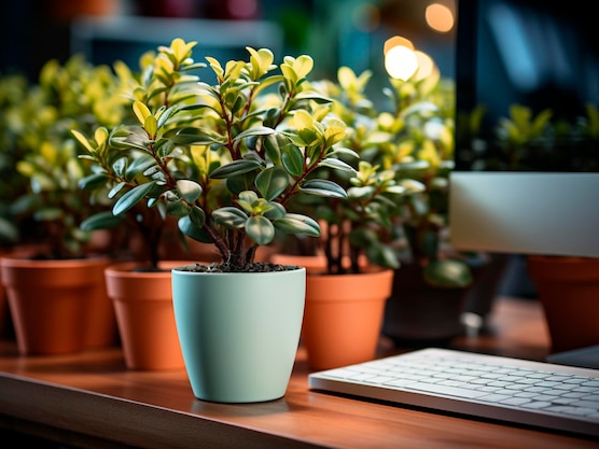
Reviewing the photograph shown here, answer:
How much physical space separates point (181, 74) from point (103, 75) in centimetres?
38

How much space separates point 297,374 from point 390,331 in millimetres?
239

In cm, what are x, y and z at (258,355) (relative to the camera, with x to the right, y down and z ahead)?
(-4, 13, 86)

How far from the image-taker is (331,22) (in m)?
4.47

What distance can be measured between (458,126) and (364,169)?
0.17 meters

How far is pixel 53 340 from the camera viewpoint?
117cm

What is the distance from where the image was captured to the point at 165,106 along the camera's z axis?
0.98 metres

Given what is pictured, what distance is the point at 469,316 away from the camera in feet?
4.69

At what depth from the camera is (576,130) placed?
3.47ft

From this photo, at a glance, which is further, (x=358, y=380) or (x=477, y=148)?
(x=477, y=148)

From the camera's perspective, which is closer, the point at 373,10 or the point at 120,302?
the point at 120,302

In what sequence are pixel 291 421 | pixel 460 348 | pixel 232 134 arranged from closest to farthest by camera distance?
pixel 291 421, pixel 232 134, pixel 460 348

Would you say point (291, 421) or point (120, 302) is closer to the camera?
point (291, 421)

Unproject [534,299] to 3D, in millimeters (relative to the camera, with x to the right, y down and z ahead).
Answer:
(440, 141, 1695)

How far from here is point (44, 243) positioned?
1481 millimetres

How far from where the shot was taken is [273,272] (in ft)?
2.81

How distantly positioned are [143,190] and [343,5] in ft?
12.7

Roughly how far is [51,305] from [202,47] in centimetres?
278

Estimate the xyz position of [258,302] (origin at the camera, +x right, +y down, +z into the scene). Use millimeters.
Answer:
(-39, 73, 849)

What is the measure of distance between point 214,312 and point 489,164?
0.43 meters

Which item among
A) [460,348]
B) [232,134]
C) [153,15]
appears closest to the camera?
[232,134]

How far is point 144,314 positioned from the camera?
1050 mm

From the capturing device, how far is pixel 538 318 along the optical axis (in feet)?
4.88
